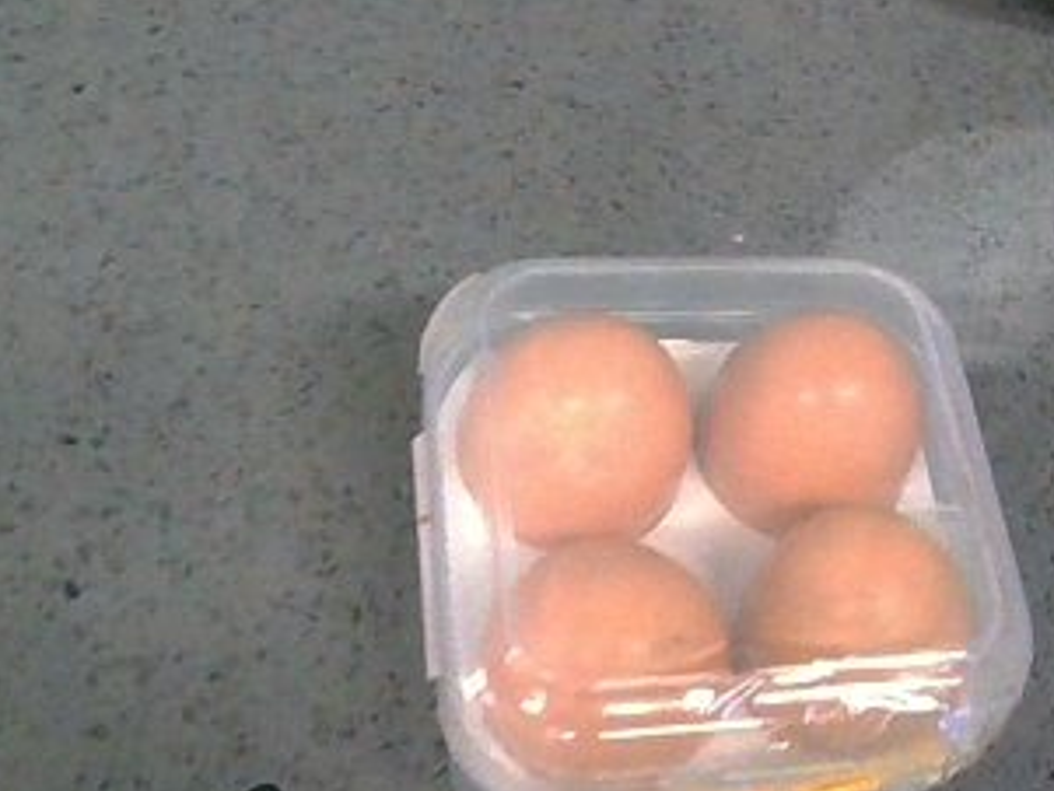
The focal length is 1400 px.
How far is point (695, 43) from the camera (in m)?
0.375
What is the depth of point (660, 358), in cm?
24.6
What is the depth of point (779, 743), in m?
0.226
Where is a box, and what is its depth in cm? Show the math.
Location: (761, 722)
Endpoints: (422, 575), (999, 512)
Apparent size = sqrt((999 - 422)**2 + (575 - 512)**2) = 580 px
Actual size ~ 9.8 cm
Distance from the camera = focal length * actual size / apparent size = 1400 * 9.8 / 580 = 23.7 cm
